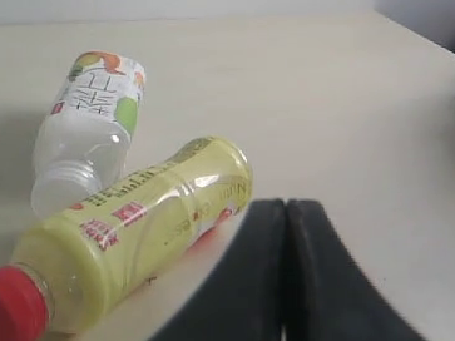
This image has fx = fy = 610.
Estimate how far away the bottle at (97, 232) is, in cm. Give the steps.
True span ≈ 5.6 cm
Endpoints: (76, 204), (138, 285)
Span in pixels = √((138 - 76)² + (285 - 204)²) = 102 px
Distance from the camera = focal length × true span / span in pixels = 610 × 5.6 / 102 = 33.5 cm
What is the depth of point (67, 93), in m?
0.452
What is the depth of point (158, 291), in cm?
38.5
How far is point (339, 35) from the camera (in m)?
0.933
